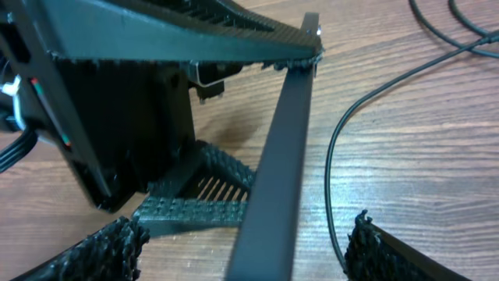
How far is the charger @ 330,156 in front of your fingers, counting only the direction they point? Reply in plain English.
The along-axis distance from the fingertips to the charger @ 330,156 works out to 145 millimetres.

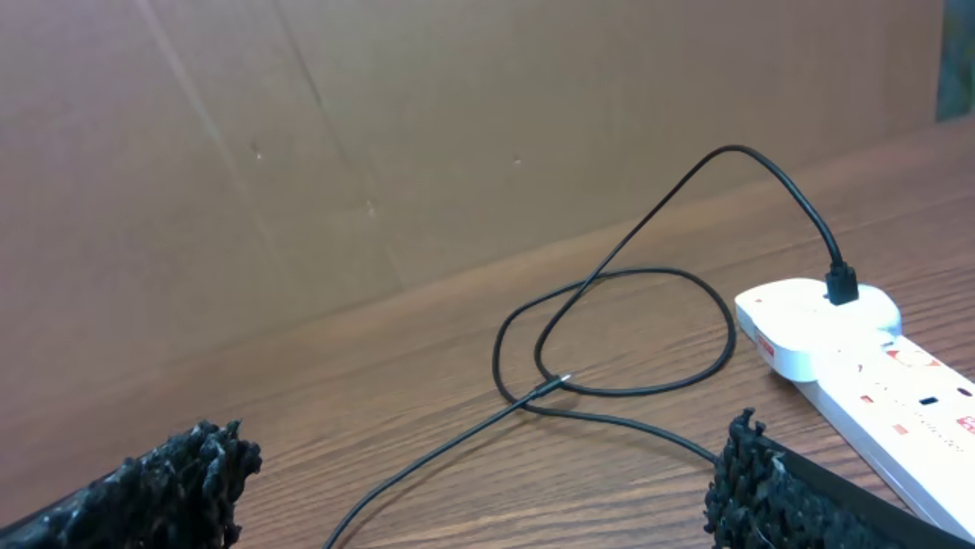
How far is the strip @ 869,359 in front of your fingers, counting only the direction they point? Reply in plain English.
The along-axis distance from the fingertips to the strip @ 869,359 works out to 159 millimetres.

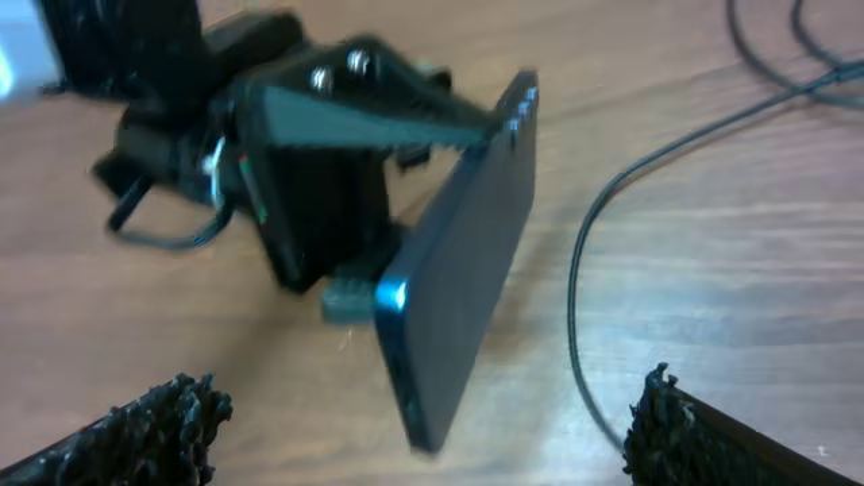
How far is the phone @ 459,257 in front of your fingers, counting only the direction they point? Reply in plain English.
The along-axis distance from the fingertips to the phone @ 459,257 works out to 43 millimetres.

